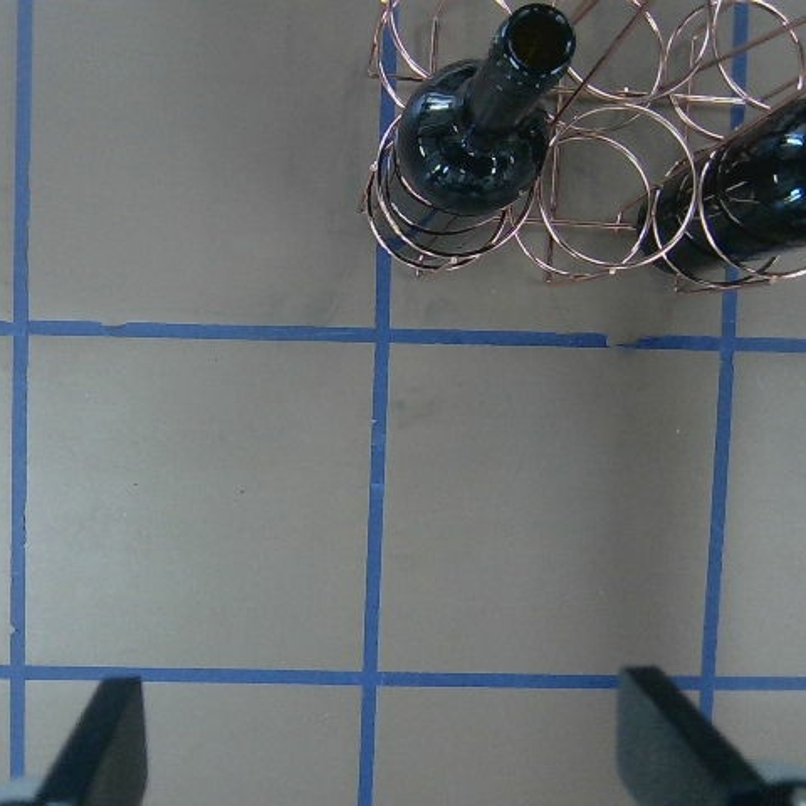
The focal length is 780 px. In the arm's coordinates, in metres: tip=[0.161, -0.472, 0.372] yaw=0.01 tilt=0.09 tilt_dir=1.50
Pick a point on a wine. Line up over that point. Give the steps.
Wine: at (469, 150)
Spot straight below the gripper: (333, 484)
Error right in the image ≈ 0.058 m
Error up in the image ≈ 0.169 m
Image right, in the arm's axes = (cos(yaw), sin(yaw)) = (cos(0.01), sin(0.01)) = (1.000, 0.010)
Image up, in the arm's axes = (-sin(yaw), cos(yaw)) = (-0.010, 1.000)
Move = error right × image right + error up × image up = 0.058 × (1.000, 0.010) + 0.169 × (-0.010, 1.000) = (0.056, 0.170) m
Target = tip + move = (0.161, -0.472) + (0.056, 0.170) = (0.217, -0.302) m
Length of the move = √(0.056² + 0.170²) = 0.179 m
Lined up before moving (within 0.02 m)? 0.179 ≥ 0.02, so no
